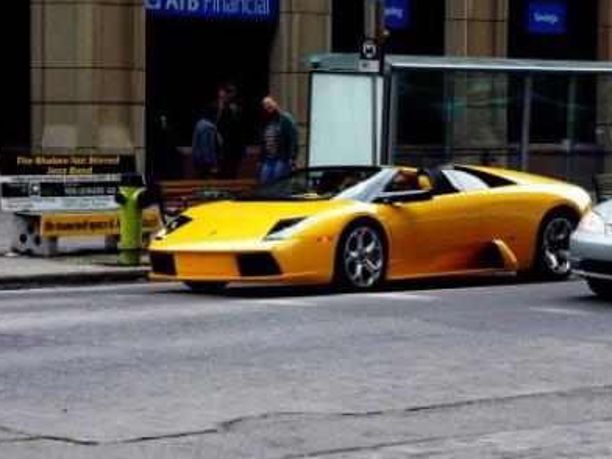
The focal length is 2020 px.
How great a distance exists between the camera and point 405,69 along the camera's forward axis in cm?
2485

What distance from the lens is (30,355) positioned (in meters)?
13.4

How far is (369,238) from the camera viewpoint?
18.7 m

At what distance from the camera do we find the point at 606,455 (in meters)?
9.92

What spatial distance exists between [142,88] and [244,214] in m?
13.8

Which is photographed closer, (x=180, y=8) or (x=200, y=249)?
(x=200, y=249)

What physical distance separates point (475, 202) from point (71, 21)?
1329 centimetres

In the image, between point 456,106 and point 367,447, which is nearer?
point 367,447

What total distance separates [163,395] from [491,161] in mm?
15093

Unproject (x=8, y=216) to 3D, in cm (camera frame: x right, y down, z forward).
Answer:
(-426, -19, 2904)

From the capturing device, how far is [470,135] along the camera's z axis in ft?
84.3

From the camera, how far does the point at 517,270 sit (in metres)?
20.1

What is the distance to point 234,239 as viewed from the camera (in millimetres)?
17879

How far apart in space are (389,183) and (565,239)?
2451 mm

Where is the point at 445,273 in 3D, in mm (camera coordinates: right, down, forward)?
(1343, 427, 19442)

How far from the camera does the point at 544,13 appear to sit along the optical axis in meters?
38.7

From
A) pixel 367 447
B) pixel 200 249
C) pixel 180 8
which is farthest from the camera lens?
pixel 180 8

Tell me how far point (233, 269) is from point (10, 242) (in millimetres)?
7400

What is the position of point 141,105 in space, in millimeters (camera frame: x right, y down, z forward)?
(-2602, -1961, 32025)

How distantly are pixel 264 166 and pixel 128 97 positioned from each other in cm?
561

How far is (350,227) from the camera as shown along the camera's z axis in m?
18.5

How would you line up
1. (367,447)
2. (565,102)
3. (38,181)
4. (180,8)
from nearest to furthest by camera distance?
(367,447), (38,181), (565,102), (180,8)

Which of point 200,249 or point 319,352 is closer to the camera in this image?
point 319,352
